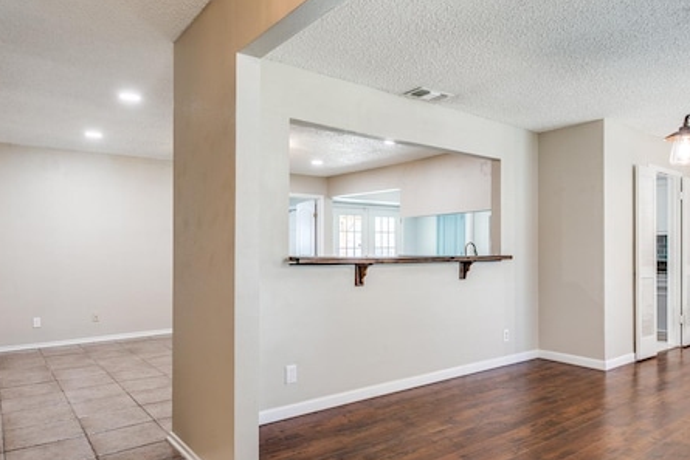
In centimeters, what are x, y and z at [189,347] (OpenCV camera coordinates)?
(-89, 69, 283)

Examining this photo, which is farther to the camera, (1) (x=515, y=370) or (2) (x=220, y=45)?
(1) (x=515, y=370)

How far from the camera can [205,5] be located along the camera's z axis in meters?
2.65

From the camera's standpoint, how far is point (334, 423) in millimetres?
3301

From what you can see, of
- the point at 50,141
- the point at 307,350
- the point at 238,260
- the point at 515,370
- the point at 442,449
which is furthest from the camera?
the point at 50,141

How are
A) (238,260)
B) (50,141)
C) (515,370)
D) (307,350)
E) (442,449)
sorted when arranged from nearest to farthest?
1. (238,260)
2. (442,449)
3. (307,350)
4. (515,370)
5. (50,141)

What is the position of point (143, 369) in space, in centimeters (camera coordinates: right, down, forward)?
(-202, 141, 493)

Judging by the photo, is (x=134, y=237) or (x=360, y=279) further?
(x=134, y=237)

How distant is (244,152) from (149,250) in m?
5.00

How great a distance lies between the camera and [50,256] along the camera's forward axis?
20.1 ft

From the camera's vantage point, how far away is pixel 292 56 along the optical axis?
3347 millimetres

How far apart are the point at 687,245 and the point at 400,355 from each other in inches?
164

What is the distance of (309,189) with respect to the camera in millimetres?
8261

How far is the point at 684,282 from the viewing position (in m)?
5.72

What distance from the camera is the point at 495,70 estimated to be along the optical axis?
348 centimetres

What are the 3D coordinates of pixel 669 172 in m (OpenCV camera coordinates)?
(3.75, -0.66, 5.48)

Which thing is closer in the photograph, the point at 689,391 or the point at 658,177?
the point at 689,391

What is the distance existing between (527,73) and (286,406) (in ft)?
9.73

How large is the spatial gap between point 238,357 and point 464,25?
220 centimetres

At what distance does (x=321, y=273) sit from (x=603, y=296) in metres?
2.84

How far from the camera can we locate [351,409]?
141 inches

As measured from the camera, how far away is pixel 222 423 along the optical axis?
2.40 metres

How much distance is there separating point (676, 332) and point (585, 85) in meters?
3.71
